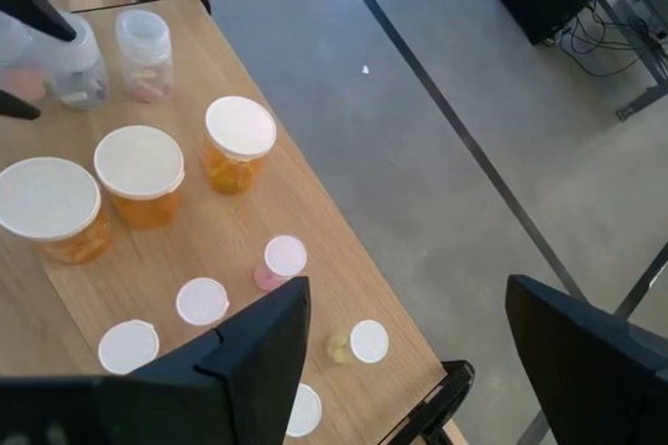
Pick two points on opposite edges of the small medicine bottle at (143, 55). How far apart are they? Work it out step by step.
Physical size ≈ 3.2 cm
Edges: (121, 58), (170, 52)
Size in the image = √((170 − 121)² + (58 − 52)²) = 49 px
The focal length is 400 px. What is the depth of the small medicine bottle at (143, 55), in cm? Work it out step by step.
Distance from the camera = focal length × physical size / size in the image = 400 × 3.2 / 49 = 26.1 cm
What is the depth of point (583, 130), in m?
2.310
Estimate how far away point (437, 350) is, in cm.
146.0
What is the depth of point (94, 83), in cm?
26.9
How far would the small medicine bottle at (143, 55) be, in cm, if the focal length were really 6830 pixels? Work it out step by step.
Distance from the camera = focal length × physical size / size in the image = 6830 × 3.2 / 49 = 446.0 cm
